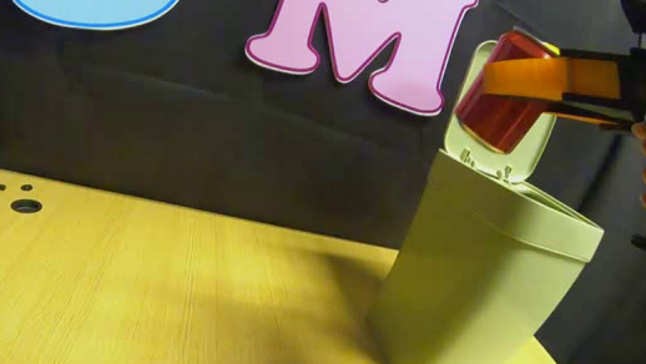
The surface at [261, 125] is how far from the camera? 25.2 inches, roughly.
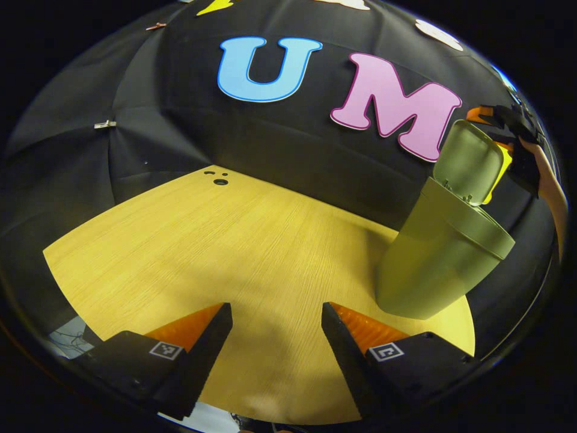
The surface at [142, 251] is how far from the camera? 11.9 inches, roughly.
